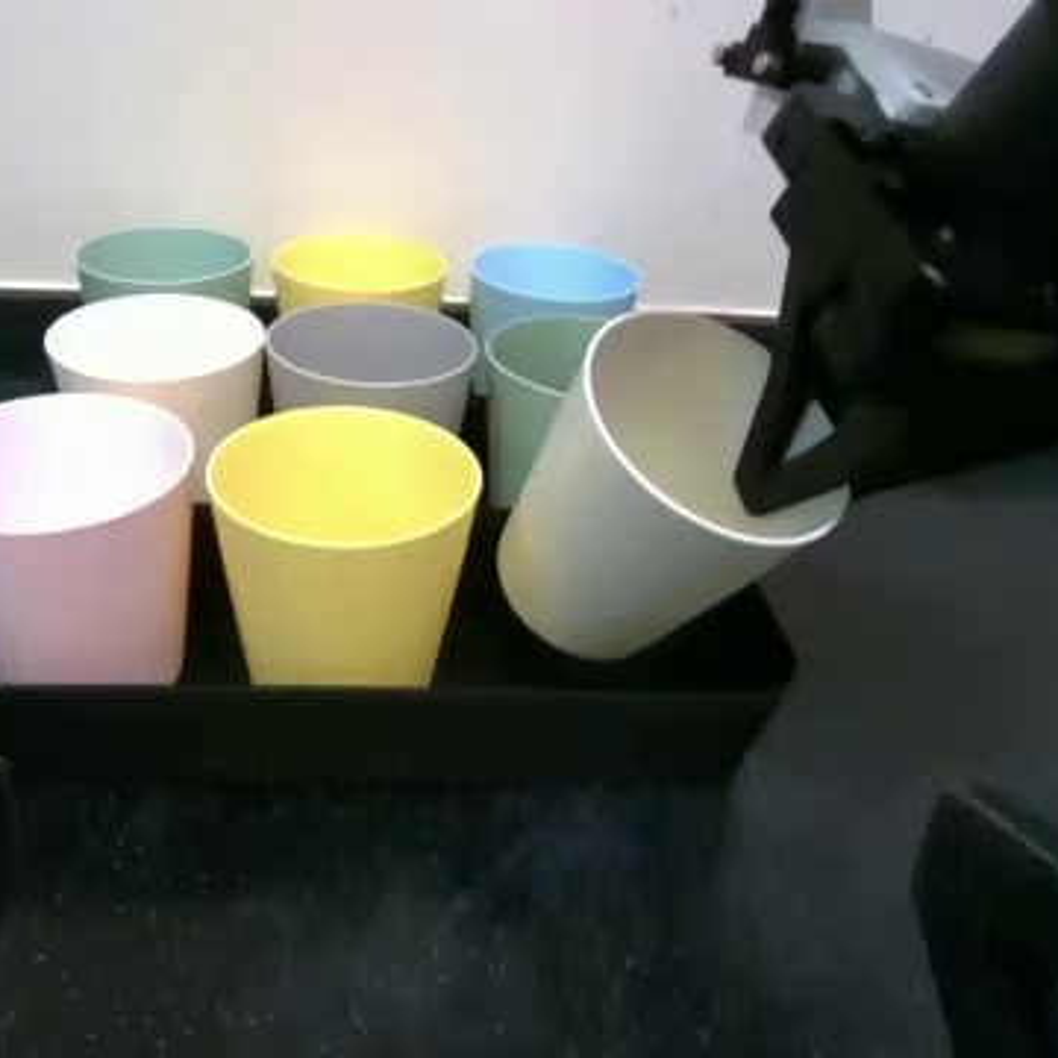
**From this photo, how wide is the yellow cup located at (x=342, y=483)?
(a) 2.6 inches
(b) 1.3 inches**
a

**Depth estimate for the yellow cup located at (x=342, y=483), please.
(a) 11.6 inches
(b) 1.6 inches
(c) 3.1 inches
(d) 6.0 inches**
a

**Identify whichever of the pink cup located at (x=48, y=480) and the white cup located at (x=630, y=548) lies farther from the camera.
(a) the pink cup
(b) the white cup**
a

